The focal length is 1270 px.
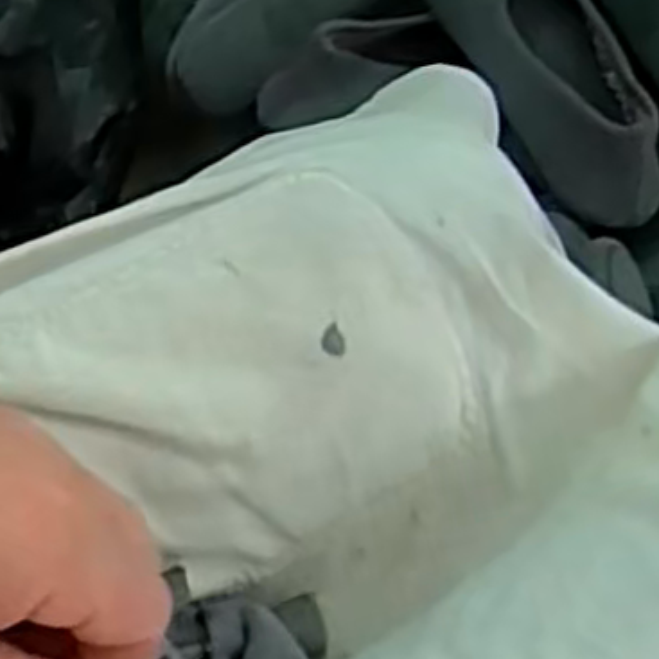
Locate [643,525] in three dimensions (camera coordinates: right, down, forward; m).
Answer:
(0.098, 0.061, 0.400)

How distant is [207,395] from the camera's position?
0.389 meters

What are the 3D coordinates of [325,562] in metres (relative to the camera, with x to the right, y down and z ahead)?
(-0.001, 0.080, 0.440)

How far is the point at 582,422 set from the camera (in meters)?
0.449

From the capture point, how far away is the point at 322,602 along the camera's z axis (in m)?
0.442

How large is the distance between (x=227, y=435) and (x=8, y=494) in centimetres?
11.1

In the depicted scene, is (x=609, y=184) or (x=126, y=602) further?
(x=609, y=184)

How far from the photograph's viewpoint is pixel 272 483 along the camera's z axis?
1.293 ft

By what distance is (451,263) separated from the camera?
0.406 meters

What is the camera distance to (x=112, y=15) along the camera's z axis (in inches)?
30.68

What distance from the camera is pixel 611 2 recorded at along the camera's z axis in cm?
83.9

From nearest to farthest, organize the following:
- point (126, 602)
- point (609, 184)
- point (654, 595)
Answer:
point (126, 602) → point (654, 595) → point (609, 184)

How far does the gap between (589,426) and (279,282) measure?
127 mm

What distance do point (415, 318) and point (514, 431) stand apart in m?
0.064

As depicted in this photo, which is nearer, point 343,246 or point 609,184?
point 343,246

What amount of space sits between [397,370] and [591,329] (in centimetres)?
8.1

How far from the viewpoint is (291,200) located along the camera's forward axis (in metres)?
0.410

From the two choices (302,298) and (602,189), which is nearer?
(302,298)

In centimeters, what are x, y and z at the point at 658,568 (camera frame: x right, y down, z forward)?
(9.7, 7.0, 38.1)

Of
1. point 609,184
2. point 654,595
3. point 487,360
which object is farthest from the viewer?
point 609,184

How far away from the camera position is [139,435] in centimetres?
38.4

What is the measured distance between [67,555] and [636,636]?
0.557 ft

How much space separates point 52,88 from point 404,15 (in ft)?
0.762
